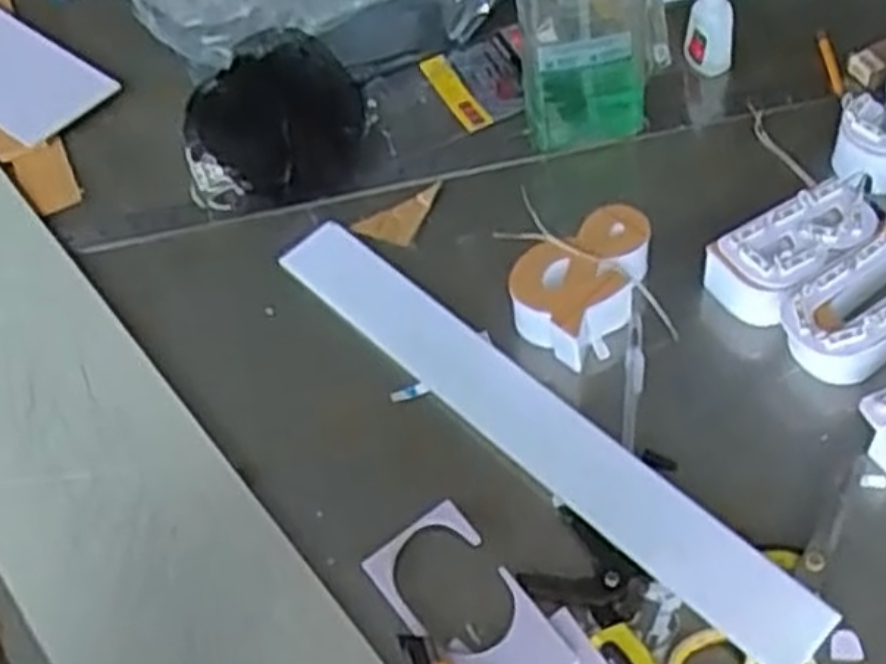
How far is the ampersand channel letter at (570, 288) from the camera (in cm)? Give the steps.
Edge pixels: (583, 220), (583, 369)
Physical size ≈ 10.3 cm
Size in pixels = 369 - 220 = 149 px
Focal length ≈ 1030 px
Depth = focal length * physical size / size in pixels = 1030 * 10.3 / 149 = 71.2 cm
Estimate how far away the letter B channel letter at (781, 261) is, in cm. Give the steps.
Edge pixels: (722, 307), (865, 176)
Physical size ≈ 13.5 cm
Size in pixels = sqrt((865 - 722)^2 + (307 - 176)^2) = 194 px
Depth = focal length * physical size / size in pixels = 1030 * 13.5 / 194 = 71.7 cm
